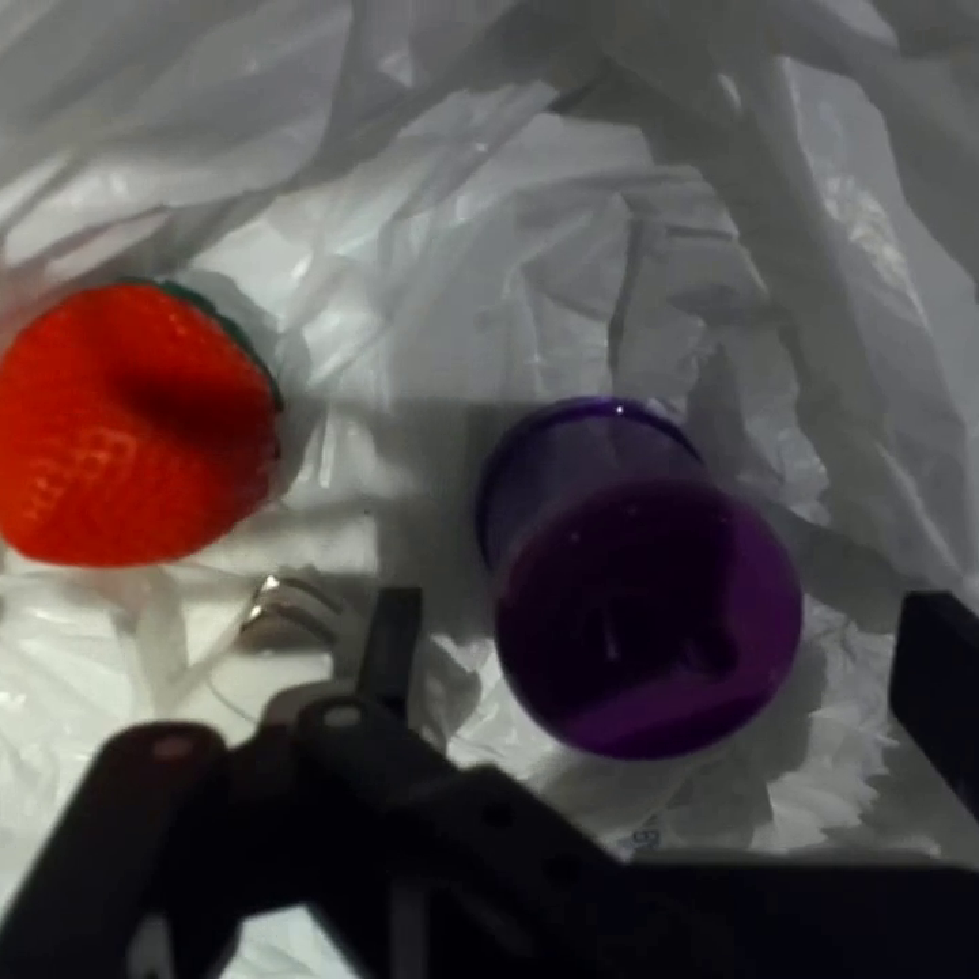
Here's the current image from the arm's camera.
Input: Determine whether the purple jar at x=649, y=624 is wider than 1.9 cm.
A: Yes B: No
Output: A: Yes
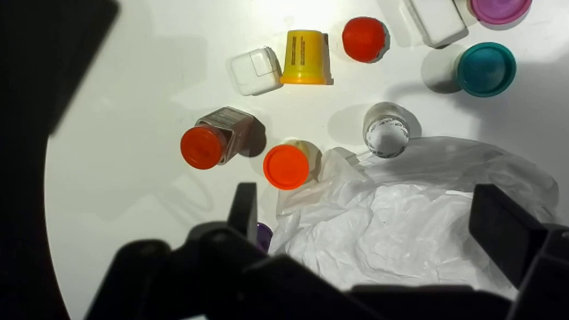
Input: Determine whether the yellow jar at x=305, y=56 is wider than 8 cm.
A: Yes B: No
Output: B: No
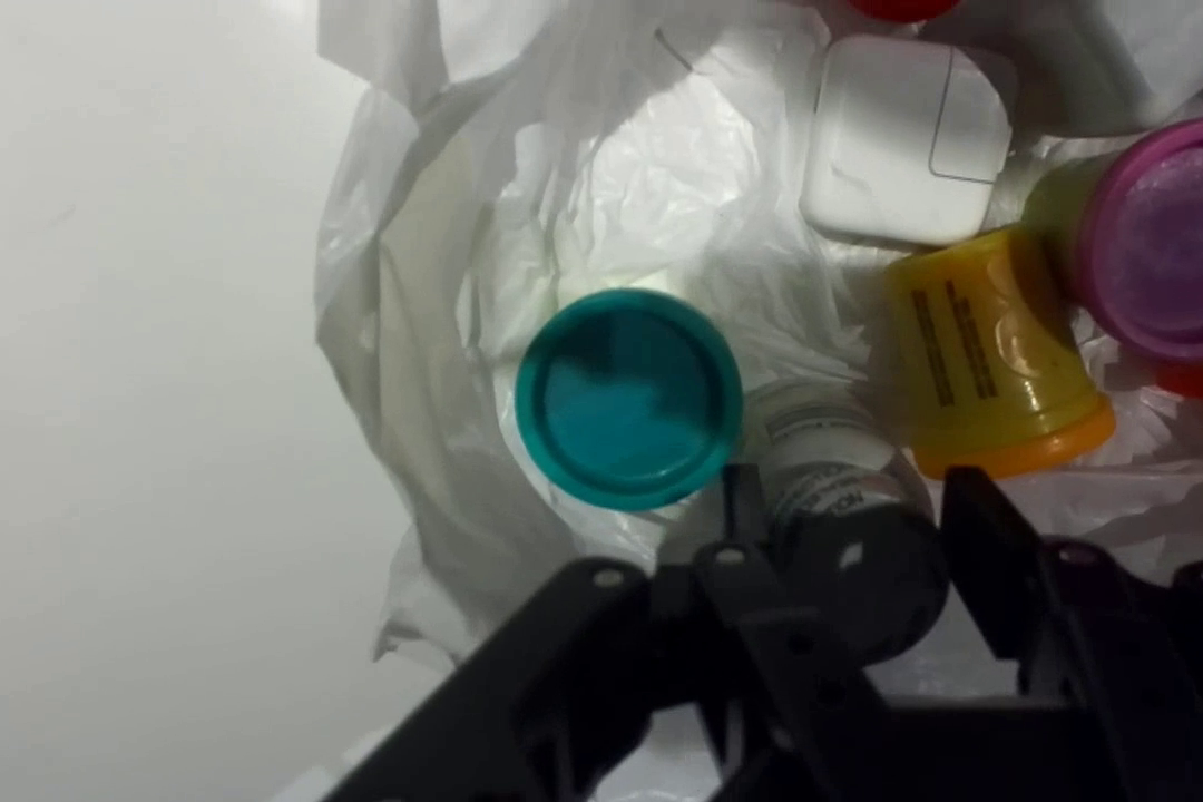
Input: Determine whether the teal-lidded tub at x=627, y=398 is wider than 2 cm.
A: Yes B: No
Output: A: Yes
